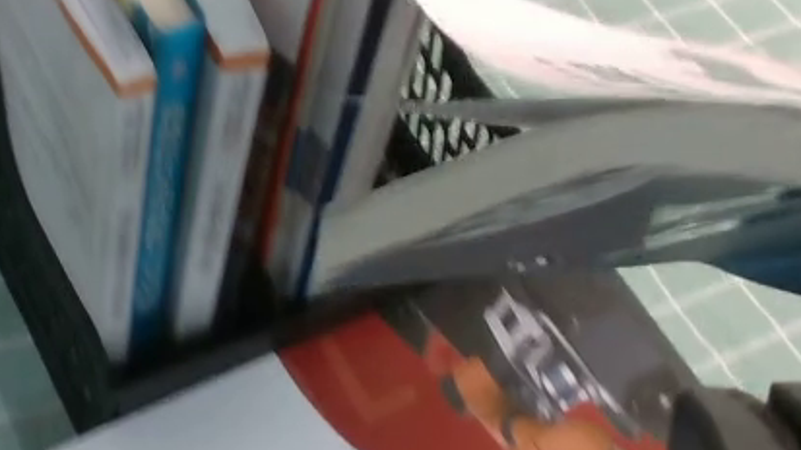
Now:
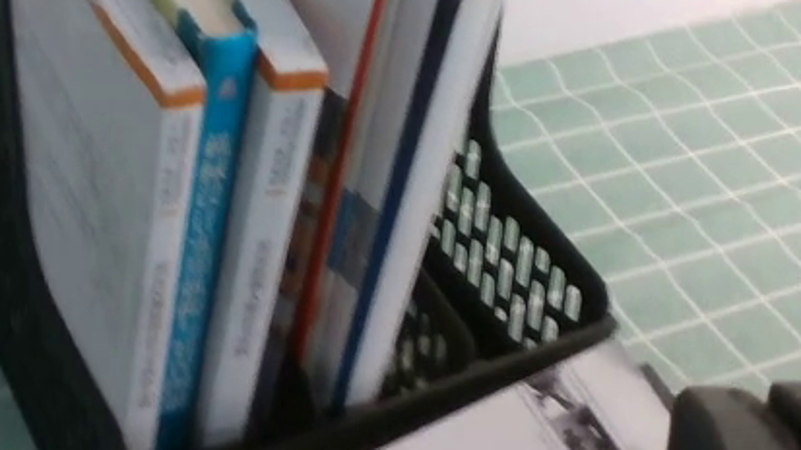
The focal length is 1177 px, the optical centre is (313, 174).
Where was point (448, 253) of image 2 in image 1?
[414, 133]
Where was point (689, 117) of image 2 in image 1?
out of view
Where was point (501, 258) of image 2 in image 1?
[461, 143]
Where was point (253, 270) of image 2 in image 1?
[213, 211]
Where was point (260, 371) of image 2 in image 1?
[228, 280]
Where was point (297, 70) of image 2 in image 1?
[242, 53]
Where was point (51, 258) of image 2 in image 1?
[31, 181]
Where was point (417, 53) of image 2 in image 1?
[358, 24]
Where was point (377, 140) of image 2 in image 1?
[324, 94]
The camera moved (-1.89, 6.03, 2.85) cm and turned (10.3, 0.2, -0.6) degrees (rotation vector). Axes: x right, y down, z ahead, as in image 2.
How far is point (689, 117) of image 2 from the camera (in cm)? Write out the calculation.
Match in image 1: out of view, so can't triangulate
Estimated depth ≈ 88.5 cm
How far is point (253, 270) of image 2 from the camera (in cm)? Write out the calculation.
Match in image 1: (213, 211)
Lens distortion: small
With the camera's turn undone = (213, 211) rotated by (-10.3, -0.2, 0.6) degrees = (205, 425)
Parallax in y = 425 − 270 = 155 px
Pixels from centre = 425 − 174 = 251 px
Depth = (focal length × move down − pixels from centre × move ahead) ÷ parallax = (1177 × 6.03 − 251 × 2.85) ÷ 155 = (7097.31 − 715.35) ÷ 155 = 6381.96 ÷ 155 = 41.2 cm
